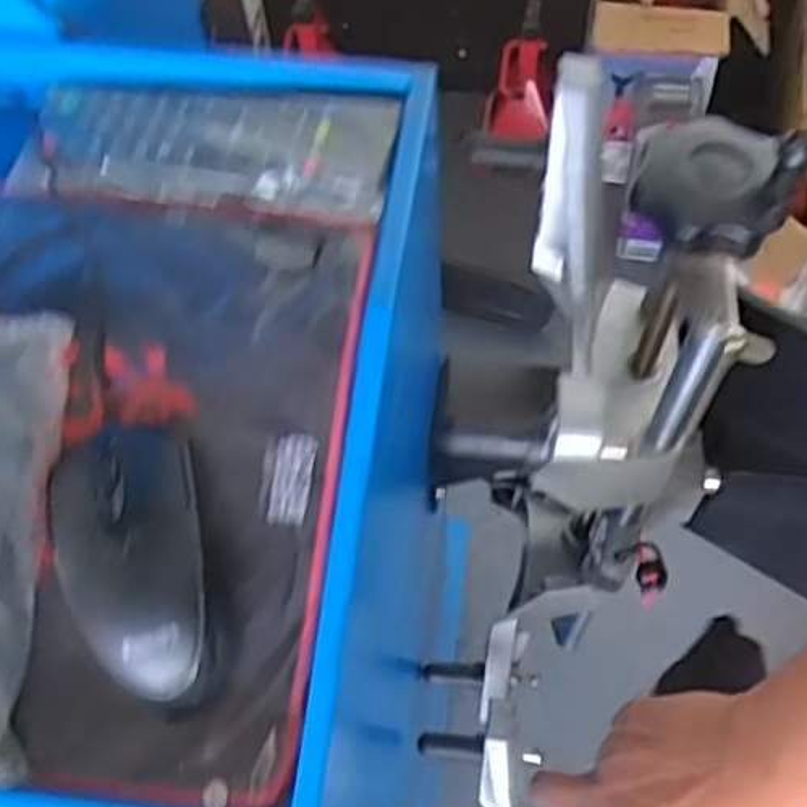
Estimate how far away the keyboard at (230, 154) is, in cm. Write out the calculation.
Endpoints: (36, 131), (390, 166)
Physical size ≈ 16.0 cm
Apparent size = √((390 − 36)² + (166 − 131)²) = 356 px
Focal length ≈ 950 px
Distance from the camera = focal length × physical size / apparent size = 950 × 16.0 / 356 = 42.7 cm
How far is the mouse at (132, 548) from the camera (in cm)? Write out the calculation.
Endpoints: (118, 423), (150, 703)
Physical size ≈ 10.8 cm
Apparent size = √((150 − 118)² + (703 − 423)²) = 282 px
Distance from the camera = focal length × physical size / apparent size = 950 × 10.8 / 282 = 36.4 cm
